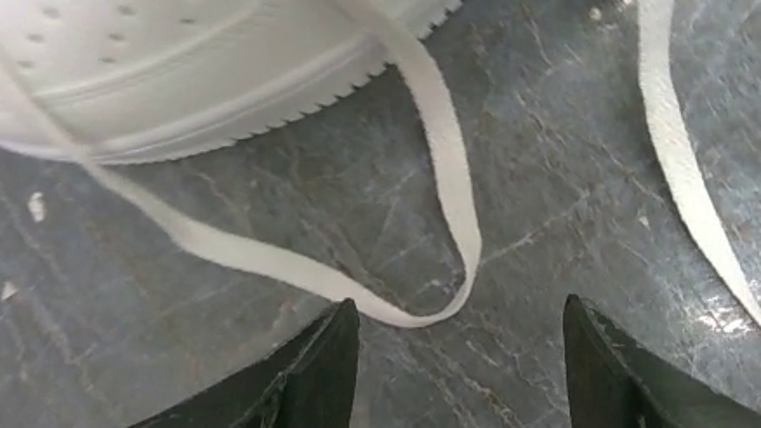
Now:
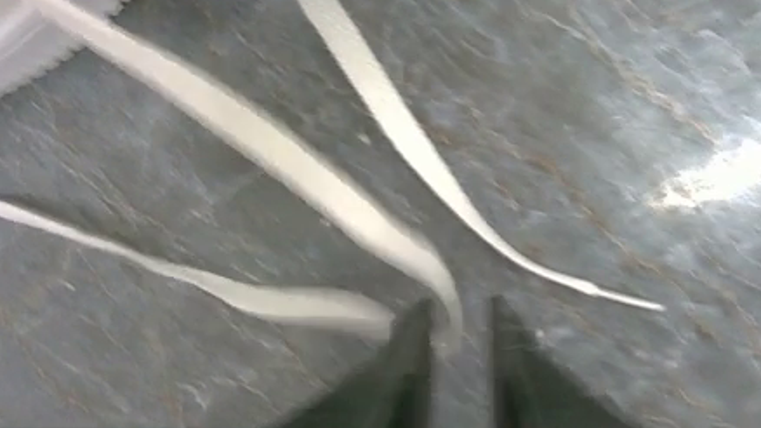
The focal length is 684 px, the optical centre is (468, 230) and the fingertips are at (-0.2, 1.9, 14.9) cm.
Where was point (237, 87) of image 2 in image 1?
[507, 152]
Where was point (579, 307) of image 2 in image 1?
out of view
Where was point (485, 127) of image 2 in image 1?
out of view
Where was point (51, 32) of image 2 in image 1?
[351, 68]
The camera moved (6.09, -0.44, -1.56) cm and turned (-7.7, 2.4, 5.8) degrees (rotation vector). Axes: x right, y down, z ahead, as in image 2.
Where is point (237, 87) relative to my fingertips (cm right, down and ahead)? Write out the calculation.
Match in image 1: (507, 152)
Lens distortion: small
Without the rotation = (507, 152) rotated by (7.7, -2.4, -5.8) degrees = (466, 55)
Shift in x = 466 - 237 = 229 px
Pixels from centre = 466 - 468 = -2 px
Depth = (focal length × move right - pixels from centre × move ahead) / shift = (684 × 6.09 - (-2) × (-1.56)) / 229 = (4165.56 - 3.12) / 229 = 4162.44 / 229 = 18.2 cm
Right of the camera = (x - centre x) × depth / focal length = (237 - 468) × 18.2 / 684 = -6.1 cm
Down from the camera = (y - centre y) × depth / focal length = (87 - 230) × 18.2 / 684 = -3.8 cm
From the fingertips = (right, down, depth) - fingertips = (-6.1, -3.8, 18.2) - (-0.2, 1.9, 14.9) = (-5.9, -5.7, 3.3) cm
Between the fingers? no
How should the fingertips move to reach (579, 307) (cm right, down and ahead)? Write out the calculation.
Match in image 1: out of view, so can't triangulate
Depth by eye ≈ 18.3 cm
Right of the camera = (x - centre x) × depth / focal length = (579 - 468) × 18.3 / 684 = 3.0 cm
Down from the camera = (y - centre y) × depth / focal length = (307 - 230) × 18.3 / 684 = 2.1 cm
From the fingertips = (right, down, depth) - fingertips = (3.0, 2.1, 18.3) - (-0.2, 1.9, 14.9) = (3.2, 0.2, 3.4) cm
Between the fingers? no
